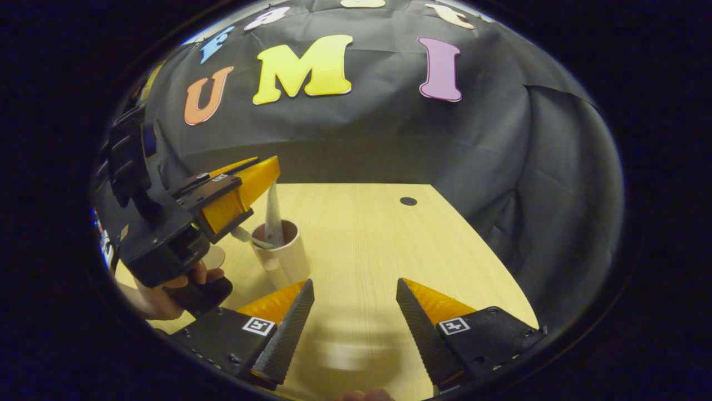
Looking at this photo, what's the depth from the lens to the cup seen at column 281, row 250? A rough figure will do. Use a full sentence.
The camera sees the cup seen at column 281, row 250 at a depth of 21 centimeters.

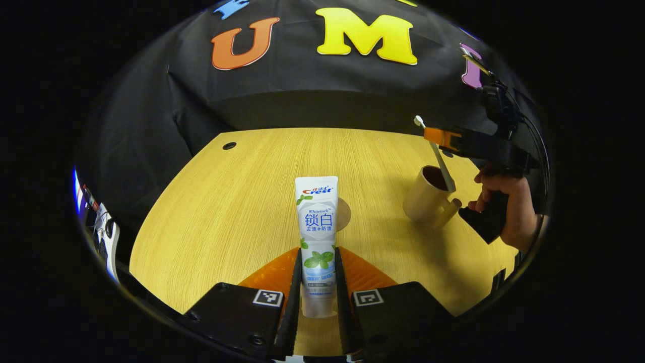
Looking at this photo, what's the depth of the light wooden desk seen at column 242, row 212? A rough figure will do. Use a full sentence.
The camera sees the light wooden desk seen at column 242, row 212 at a depth of 29 centimeters.

